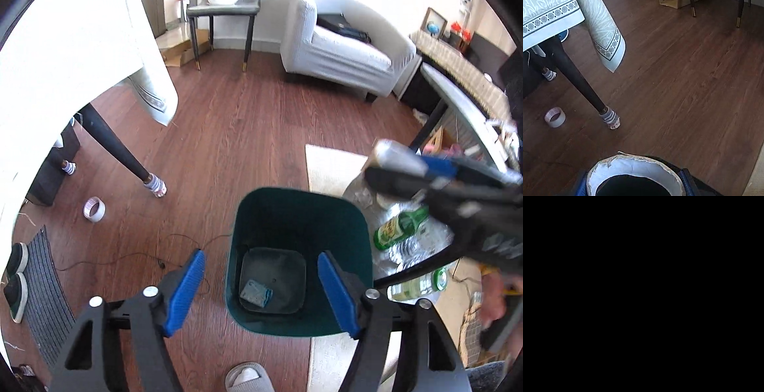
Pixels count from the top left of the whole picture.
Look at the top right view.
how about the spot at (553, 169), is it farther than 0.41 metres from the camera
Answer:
Yes
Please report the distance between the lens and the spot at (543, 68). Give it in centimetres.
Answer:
About 97.3 centimetres from the camera.
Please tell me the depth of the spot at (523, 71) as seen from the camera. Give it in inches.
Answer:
Approximately 35.8 inches.
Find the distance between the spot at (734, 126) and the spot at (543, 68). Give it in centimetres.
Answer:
Roughly 91.8 centimetres.
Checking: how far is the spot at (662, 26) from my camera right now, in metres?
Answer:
I'd estimate 1.192 metres.
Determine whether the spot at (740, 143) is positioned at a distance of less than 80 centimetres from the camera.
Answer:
Yes
